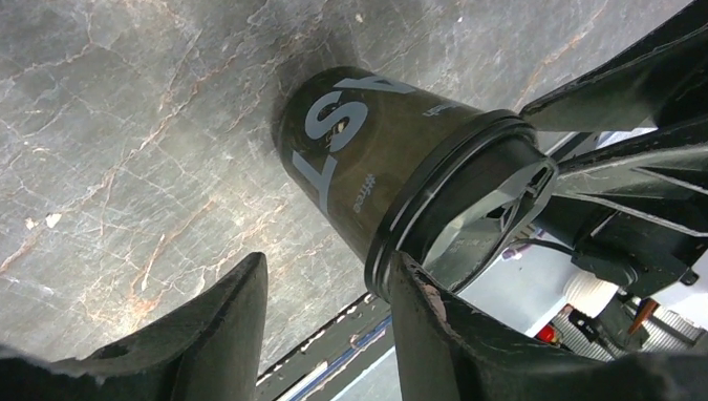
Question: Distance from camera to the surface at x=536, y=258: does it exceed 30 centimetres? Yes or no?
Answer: yes

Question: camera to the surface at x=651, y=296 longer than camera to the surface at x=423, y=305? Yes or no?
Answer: yes

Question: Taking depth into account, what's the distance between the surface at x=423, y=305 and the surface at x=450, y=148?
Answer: 6.9 centimetres

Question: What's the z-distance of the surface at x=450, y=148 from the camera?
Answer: 15.0 centimetres

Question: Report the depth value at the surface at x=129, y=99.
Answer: 16.9 centimetres

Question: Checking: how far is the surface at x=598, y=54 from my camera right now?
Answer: 42.1 centimetres

